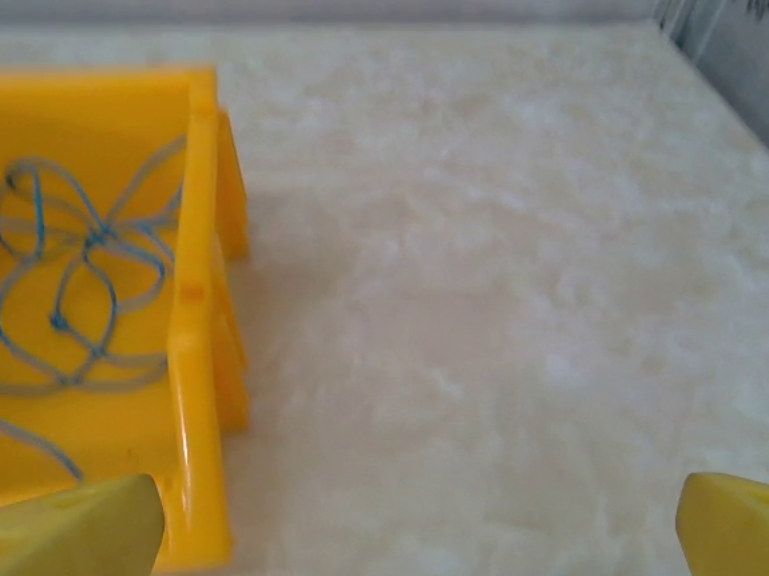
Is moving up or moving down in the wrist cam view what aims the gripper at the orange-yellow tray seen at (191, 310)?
up
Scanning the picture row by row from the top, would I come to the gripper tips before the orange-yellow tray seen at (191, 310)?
no
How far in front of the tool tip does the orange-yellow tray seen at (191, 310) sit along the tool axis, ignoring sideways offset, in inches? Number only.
2.1
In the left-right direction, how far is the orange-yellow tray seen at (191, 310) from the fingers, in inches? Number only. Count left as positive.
2.4
